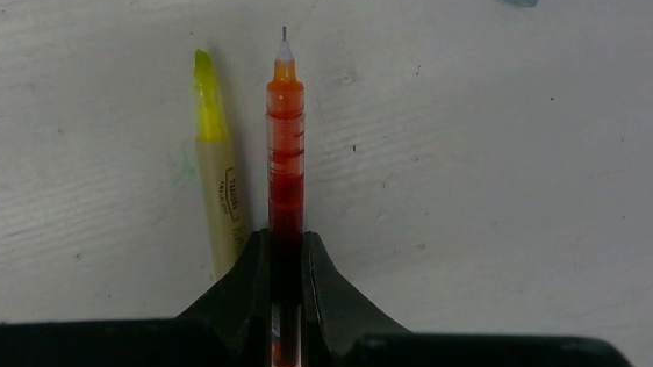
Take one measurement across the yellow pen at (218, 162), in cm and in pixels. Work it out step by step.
Actual span ≈ 1.1 cm
Endpoints: (198, 165), (234, 160)
Span in pixels = √((234 − 198)² + (165 − 160)²) = 36 px
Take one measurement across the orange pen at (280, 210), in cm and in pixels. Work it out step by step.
Actual span ≈ 1.1 cm
Endpoints: (268, 210), (302, 210)
Span in pixels = 302 − 268 = 34 px
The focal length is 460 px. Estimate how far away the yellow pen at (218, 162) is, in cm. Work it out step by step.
Depth = focal length × actual span / span in pixels = 460 × 1.1 / 36 = 14.1 cm
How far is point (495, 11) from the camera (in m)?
0.140
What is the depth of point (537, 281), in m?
0.170
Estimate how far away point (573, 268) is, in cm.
17.0
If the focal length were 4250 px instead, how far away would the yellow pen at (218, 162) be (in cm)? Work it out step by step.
Depth = focal length × actual span / span in pixels = 4250 × 1.1 / 36 = 129.9 cm
